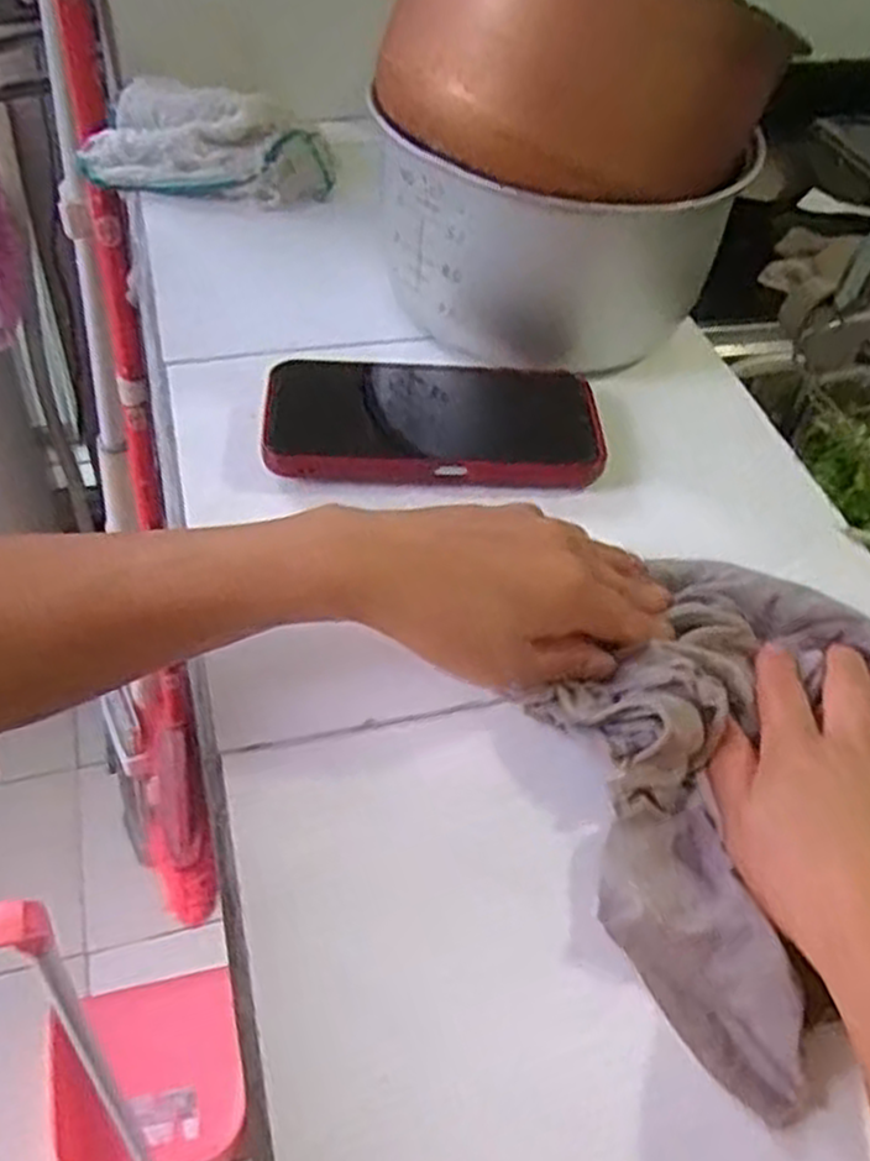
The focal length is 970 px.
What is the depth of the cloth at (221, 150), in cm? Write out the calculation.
Edges: (77, 149), (335, 176)
Physical size: about 17.0 cm
Size in pixels = sqrt((335 - 77)^2 + (176 - 149)^2) = 259 px
Depth = focal length * physical size / size in pixels = 970 * 17.0 / 259 = 63.7 cm
